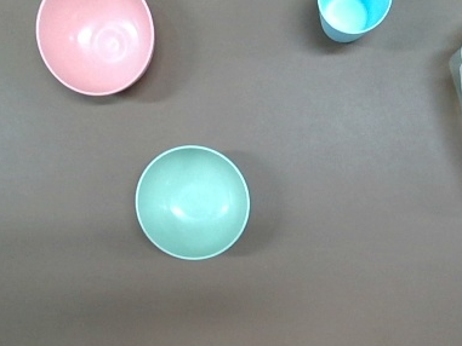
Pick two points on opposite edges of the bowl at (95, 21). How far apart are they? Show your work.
Actual span ≈ 13.0 cm
Opposite edges: (36, 31), (153, 31)
Span in the image = 153 - 36 = 117 px
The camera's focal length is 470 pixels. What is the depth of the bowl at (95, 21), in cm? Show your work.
Distance = focal length × actual span / span in the image = 470 × 13.0 / 117 = 52.2 cm
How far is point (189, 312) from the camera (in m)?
0.629
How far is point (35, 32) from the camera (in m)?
0.573
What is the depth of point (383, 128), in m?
0.574
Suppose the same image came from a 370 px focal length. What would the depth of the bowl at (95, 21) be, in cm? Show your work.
Distance = focal length × actual span / span in the image = 370 × 13.0 / 117 = 41.1 cm
